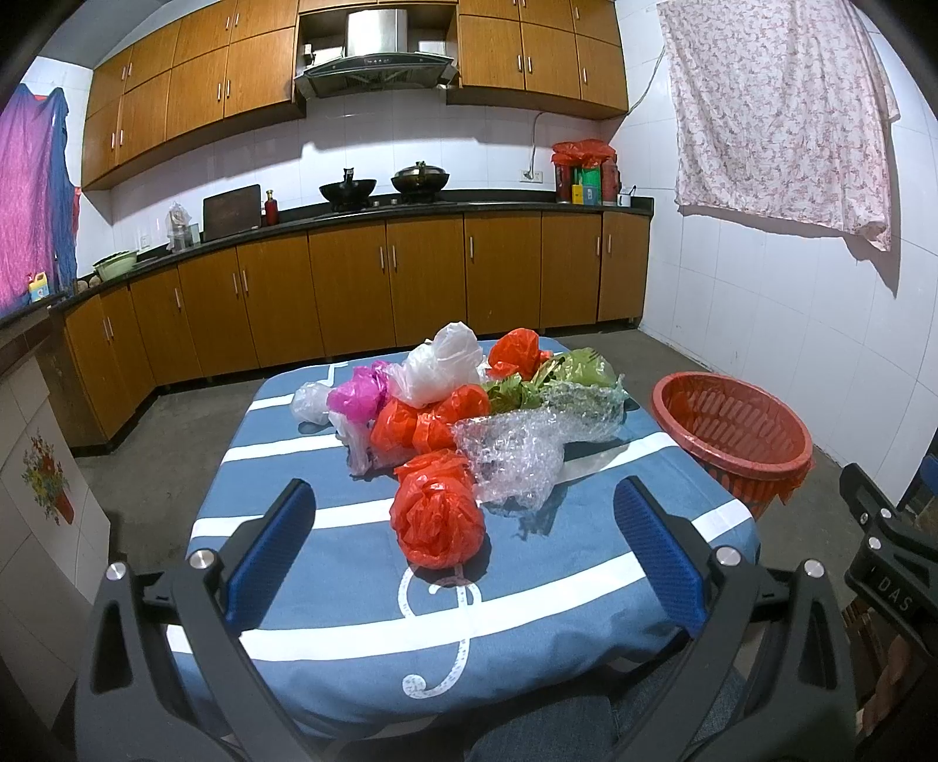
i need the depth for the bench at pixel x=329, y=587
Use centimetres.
Around 23.6cm.

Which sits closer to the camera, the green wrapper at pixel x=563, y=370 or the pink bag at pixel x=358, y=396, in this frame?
The green wrapper.

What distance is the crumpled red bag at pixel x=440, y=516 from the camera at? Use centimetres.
Around 20.5cm.

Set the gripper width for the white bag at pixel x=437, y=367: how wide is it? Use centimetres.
Around 4.3cm.

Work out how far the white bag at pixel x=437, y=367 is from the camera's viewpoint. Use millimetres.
Around 258mm.

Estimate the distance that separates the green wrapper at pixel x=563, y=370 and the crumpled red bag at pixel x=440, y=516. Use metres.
Around 0.141m.

